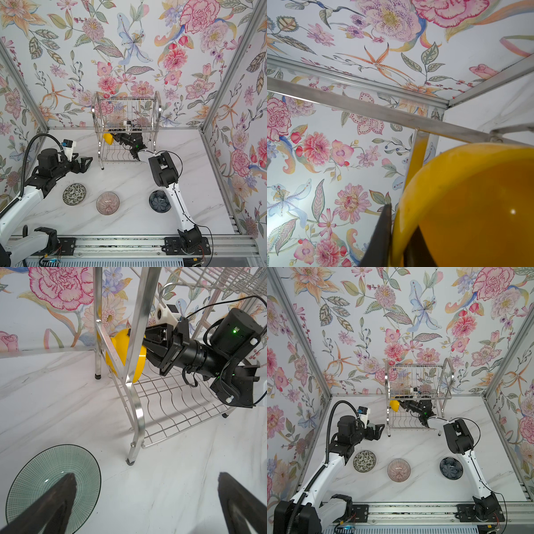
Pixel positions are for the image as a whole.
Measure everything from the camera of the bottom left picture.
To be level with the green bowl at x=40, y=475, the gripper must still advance 3.7 inches.
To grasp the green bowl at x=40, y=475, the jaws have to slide left.
